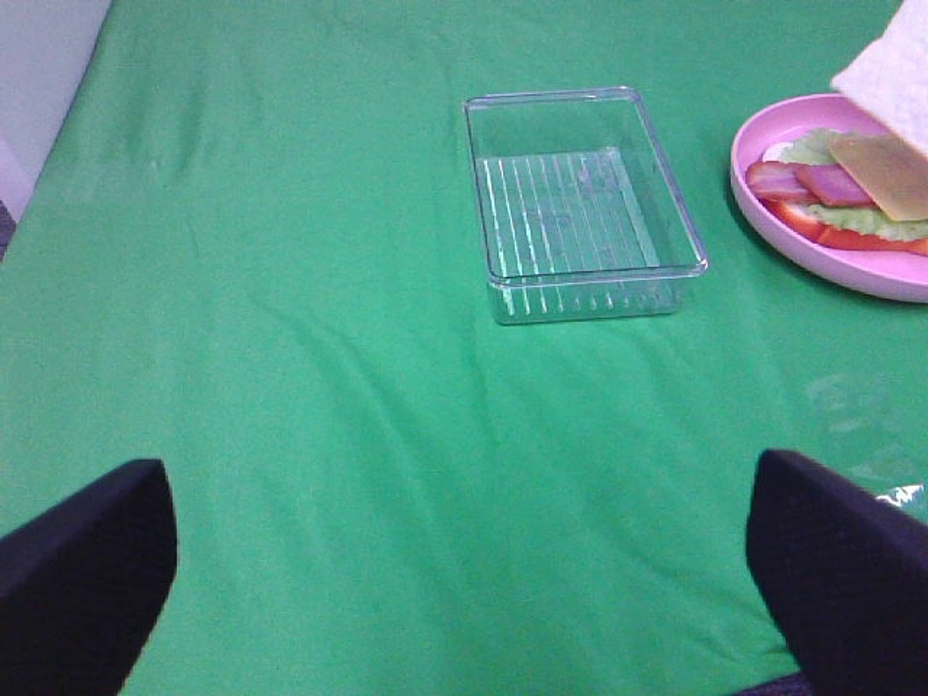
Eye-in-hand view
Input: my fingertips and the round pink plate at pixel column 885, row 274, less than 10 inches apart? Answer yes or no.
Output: No
